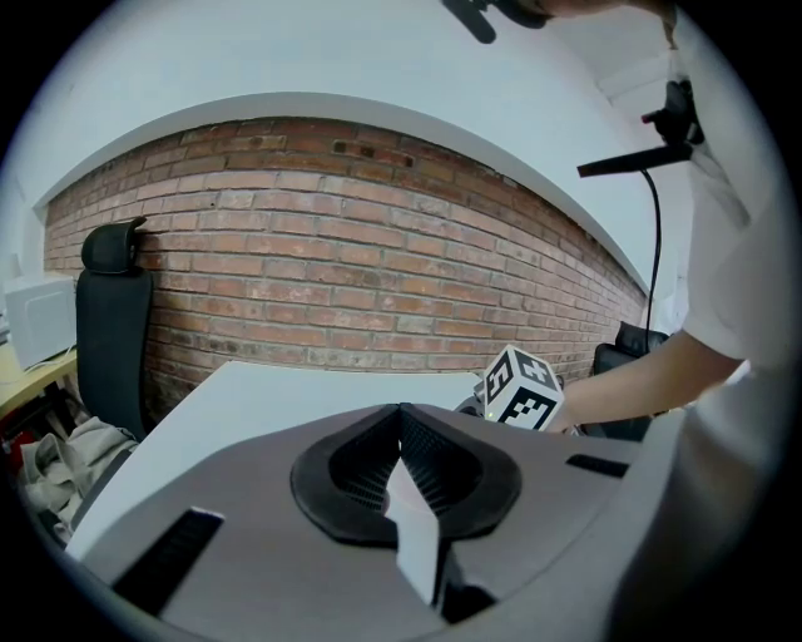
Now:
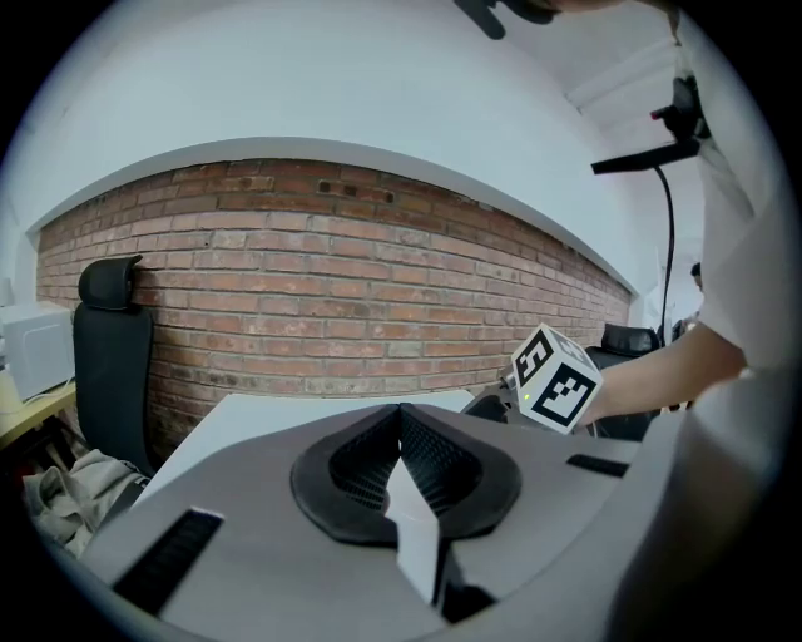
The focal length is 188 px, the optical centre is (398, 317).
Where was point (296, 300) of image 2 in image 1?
[303, 264]
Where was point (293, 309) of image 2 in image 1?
[300, 273]
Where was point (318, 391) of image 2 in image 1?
[322, 363]
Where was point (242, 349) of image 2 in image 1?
[244, 314]
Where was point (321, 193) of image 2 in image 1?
[336, 153]
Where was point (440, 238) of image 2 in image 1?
[461, 210]
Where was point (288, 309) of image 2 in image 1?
[294, 273]
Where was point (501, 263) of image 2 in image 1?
[523, 244]
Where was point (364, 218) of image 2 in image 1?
[380, 182]
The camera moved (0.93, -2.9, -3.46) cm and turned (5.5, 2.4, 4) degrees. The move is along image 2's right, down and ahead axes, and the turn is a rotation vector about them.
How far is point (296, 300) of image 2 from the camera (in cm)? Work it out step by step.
Same point in image 1: (303, 264)
Lens distortion: too large to triangulate
Estimated depth ≈ 48.6 cm
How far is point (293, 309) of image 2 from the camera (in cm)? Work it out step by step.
Same point in image 1: (300, 273)
Lens distortion: too large to triangulate
Estimated depth ≈ 48.6 cm
